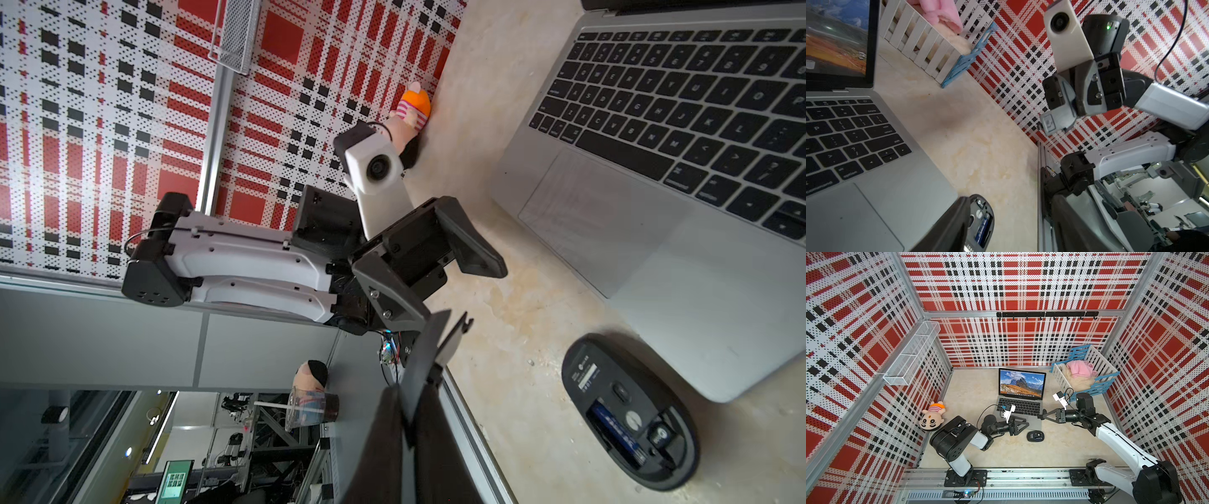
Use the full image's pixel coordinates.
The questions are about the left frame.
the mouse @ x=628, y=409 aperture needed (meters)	0.057
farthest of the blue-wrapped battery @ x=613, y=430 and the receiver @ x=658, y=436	blue-wrapped battery
